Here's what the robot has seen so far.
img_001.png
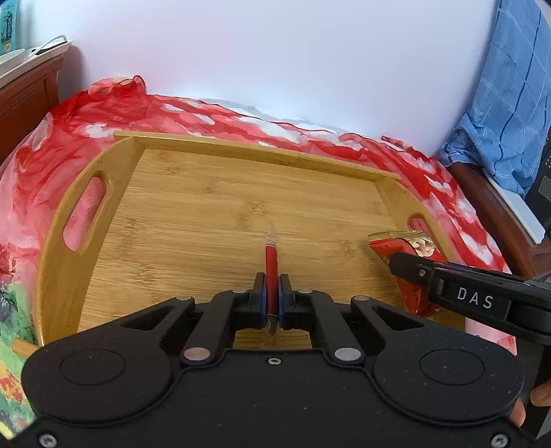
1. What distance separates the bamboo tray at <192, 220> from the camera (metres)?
From the lens, the bamboo tray at <192, 220> is about 0.212 metres away.
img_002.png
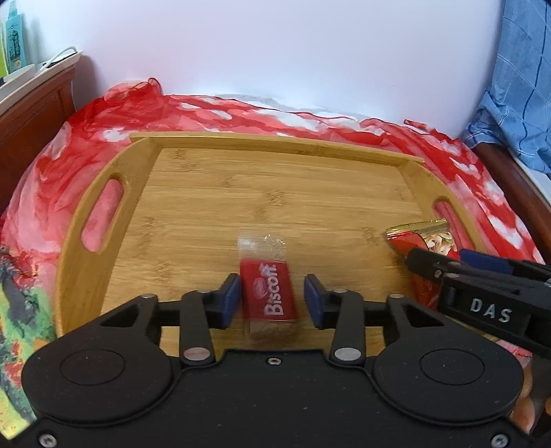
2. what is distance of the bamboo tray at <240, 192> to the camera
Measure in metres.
The distance between the lens and the bamboo tray at <240, 192> is 0.238 metres.
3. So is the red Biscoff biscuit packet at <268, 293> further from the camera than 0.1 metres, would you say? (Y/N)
Y
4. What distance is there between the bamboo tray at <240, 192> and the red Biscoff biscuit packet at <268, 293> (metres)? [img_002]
The 3D distance between the bamboo tray at <240, 192> and the red Biscoff biscuit packet at <268, 293> comes to 0.107 metres.
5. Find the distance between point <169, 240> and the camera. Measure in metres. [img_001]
Point <169, 240> lies at roughly 0.192 metres from the camera.
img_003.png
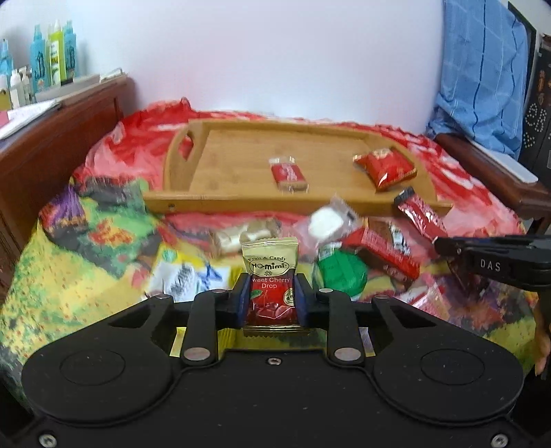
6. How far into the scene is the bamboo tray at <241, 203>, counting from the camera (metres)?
The camera is separated from the bamboo tray at <241, 203> by 0.255 metres.
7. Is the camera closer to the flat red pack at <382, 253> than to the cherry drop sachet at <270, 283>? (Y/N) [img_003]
N
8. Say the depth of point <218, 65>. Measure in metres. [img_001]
Along the camera's viewing axis, point <218, 65> is 0.436 metres out.
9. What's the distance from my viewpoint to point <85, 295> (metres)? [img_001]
Seen from the camera, point <85, 295> lies at a depth of 0.139 metres.
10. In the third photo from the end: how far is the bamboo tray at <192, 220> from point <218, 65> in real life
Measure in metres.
The estimated distance from the bamboo tray at <192, 220> to point <218, 65> is 0.379 metres.
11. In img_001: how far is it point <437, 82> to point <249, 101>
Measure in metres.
The distance from point <437, 82> to point <249, 101> is 0.459 metres.
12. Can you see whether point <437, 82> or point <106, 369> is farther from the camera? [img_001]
Between point <437, 82> and point <106, 369>, the object deeper in the scene is point <437, 82>.
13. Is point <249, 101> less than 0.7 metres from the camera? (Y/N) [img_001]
Y
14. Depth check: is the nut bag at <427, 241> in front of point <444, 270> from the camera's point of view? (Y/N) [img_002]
N
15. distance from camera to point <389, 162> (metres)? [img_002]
The camera's distance to point <389, 162> comes out to 0.304 metres.
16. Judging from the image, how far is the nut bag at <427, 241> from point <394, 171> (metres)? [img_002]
From the nut bag at <427, 241> to point <394, 171> it is 0.150 metres.
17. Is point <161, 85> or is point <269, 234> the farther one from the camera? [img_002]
Between point <161, 85> and point <269, 234>, the greater distance from the camera belongs to point <161, 85>.
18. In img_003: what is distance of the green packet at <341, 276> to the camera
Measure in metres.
The z-distance from the camera to the green packet at <341, 276> is 0.204 metres.
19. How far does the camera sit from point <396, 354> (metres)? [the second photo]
The z-distance from the camera to point <396, 354> is 0.055 metres.
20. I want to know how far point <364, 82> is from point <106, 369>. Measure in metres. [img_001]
Taking depth into account, point <364, 82> and point <106, 369> are 0.600 metres apart.
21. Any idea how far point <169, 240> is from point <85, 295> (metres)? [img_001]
The distance from point <169, 240> to point <85, 295> is 0.082 metres.
